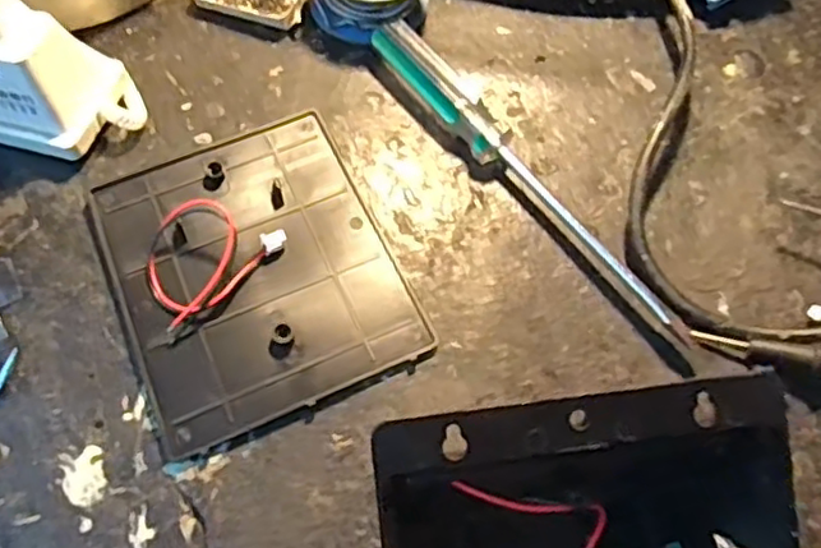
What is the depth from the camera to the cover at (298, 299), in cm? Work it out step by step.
Opposite edges: (123, 333), (385, 239)
Actual size parallel to the image plane: about 9.8 cm
Size in pixels = sqrt((385 - 123)^2 + (333 - 239)^2) = 278 px
Focal length: about 780 px
Depth = focal length * actual size / size in pixels = 780 * 9.8 / 278 = 27.5 cm
